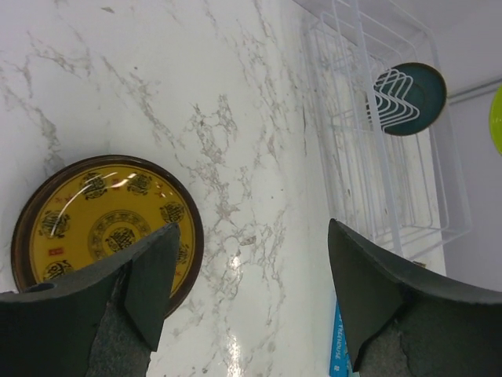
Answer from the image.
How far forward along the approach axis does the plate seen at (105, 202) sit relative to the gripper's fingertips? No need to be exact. ~8 cm
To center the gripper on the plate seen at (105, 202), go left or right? Left
